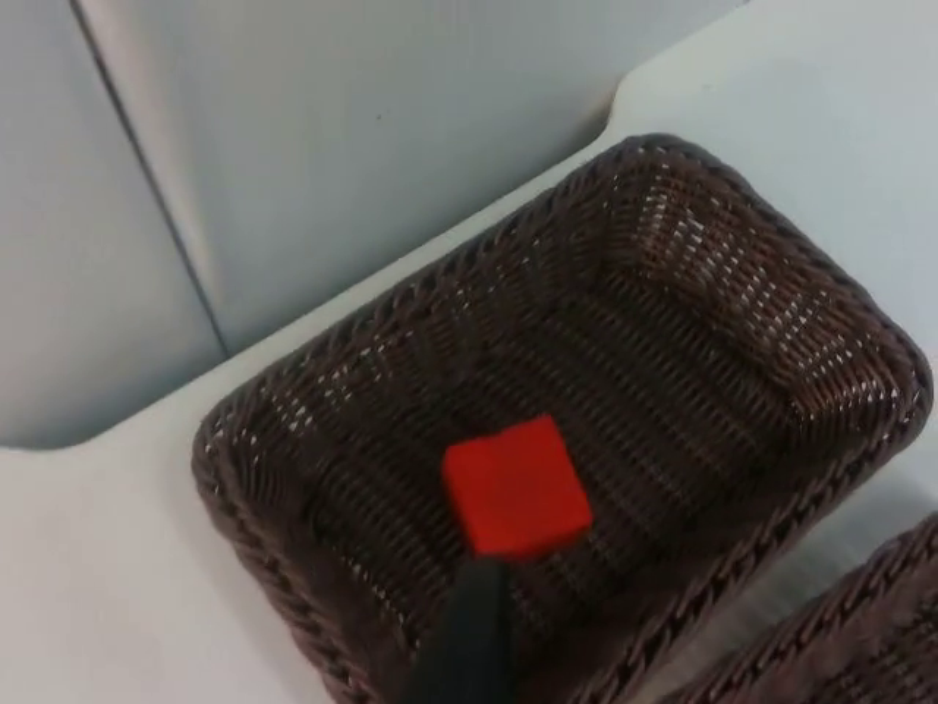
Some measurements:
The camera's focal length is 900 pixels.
<question>I'd like to know the width of the red cube.</question>
<answer>51 millimeters.</answer>
<question>Tell me the distance from the camera to the red cube.</question>
<answer>366 millimeters.</answer>
